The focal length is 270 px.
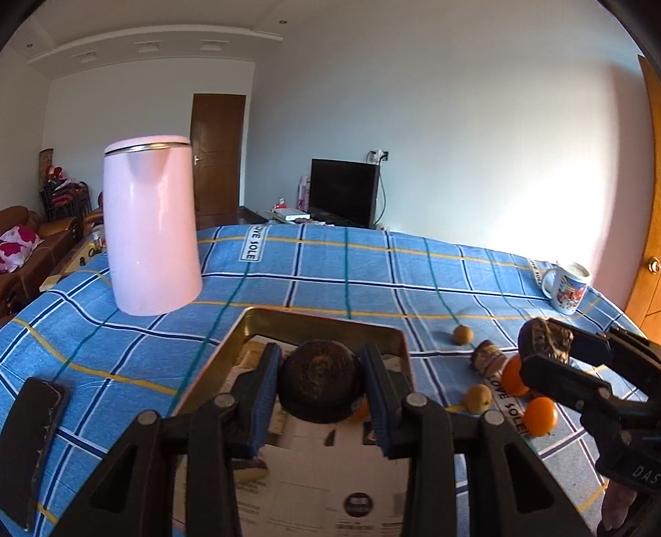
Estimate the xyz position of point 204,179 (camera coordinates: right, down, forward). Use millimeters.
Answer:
(-2000, -1458, 3718)

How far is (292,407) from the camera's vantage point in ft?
0.318

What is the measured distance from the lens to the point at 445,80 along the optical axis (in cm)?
116.6

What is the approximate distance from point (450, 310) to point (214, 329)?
1.053 feet

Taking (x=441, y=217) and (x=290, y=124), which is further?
(x=290, y=124)

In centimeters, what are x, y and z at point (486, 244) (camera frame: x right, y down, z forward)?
(82.2, -13.7, 121.5)

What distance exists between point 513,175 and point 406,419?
1.392m

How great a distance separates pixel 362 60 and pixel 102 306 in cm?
229.6

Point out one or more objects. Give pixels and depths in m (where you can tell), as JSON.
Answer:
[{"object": "black phone", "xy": [26, 446]}, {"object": "dark half fruit", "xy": [488, 357], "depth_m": 0.227}, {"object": "dark brown round fruit", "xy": [320, 379], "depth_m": 0.102}, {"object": "pink kettle", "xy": [151, 230], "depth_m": 0.246}, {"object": "printed mug", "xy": [568, 286]}, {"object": "gold tray", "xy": [322, 322], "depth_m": 0.236}]

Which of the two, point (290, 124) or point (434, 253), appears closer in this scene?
point (434, 253)

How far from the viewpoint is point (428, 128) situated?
136.5cm

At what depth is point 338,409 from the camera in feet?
0.313

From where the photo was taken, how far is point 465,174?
49.07 inches

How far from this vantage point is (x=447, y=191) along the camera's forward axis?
1.363 metres

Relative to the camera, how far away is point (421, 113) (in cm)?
137.5

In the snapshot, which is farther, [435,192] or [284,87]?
[284,87]

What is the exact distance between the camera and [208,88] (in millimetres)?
3113

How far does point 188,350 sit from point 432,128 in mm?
1636
